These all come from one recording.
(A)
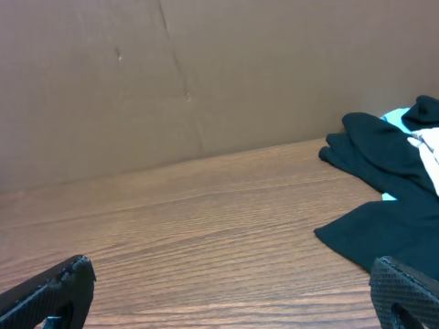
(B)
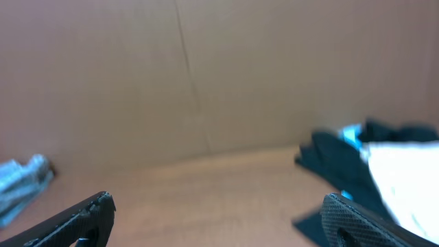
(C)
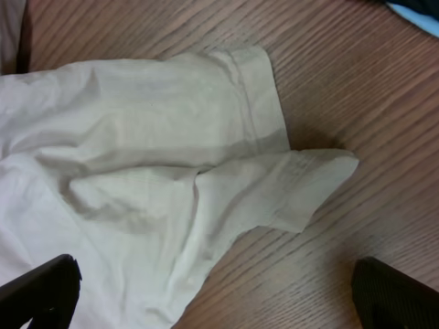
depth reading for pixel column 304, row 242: 279 millimeters.
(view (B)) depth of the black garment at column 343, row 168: 458 millimeters.
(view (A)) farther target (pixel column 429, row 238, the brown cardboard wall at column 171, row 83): The brown cardboard wall at column 171, row 83.
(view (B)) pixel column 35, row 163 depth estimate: 668 millimeters.
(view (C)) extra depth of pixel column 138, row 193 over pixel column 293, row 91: 39 millimeters.
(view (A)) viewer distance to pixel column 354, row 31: 520 millimeters.
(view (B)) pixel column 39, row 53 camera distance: 585 millimeters.
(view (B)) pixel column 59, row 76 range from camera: 608 millimeters.
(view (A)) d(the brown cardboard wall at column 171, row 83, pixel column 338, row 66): 320 millimeters.
